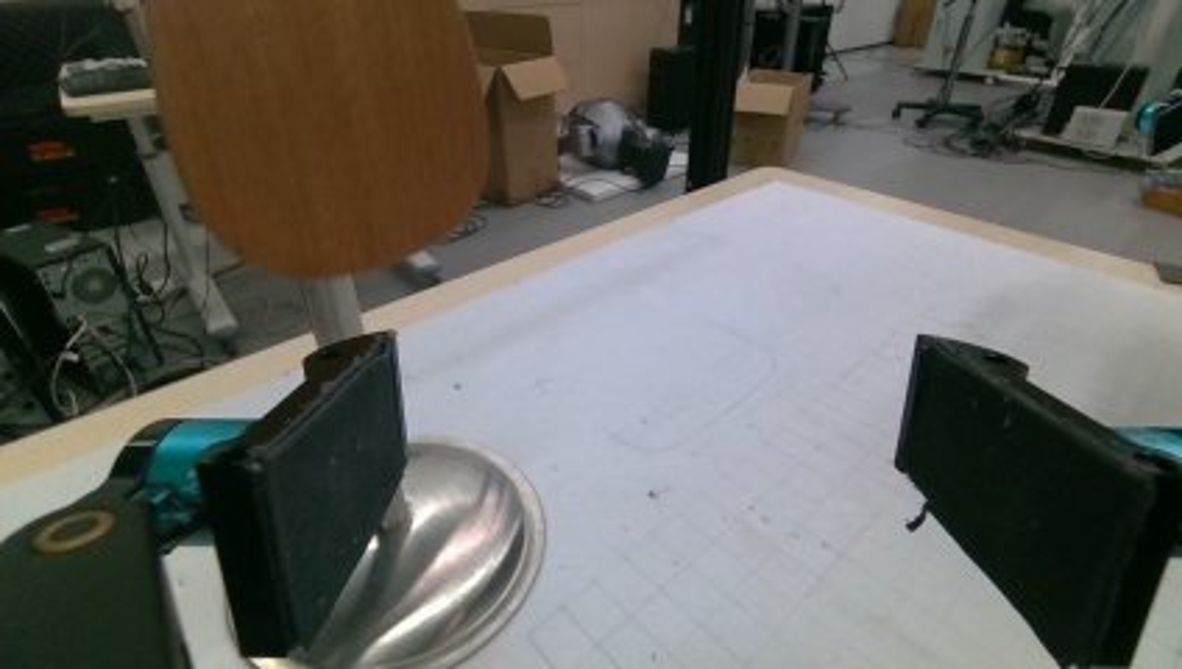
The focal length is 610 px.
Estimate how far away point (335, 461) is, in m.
0.074
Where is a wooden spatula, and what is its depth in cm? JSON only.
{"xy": [321, 107], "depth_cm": 14.4}
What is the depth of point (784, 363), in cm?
42.6
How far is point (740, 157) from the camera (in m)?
2.805
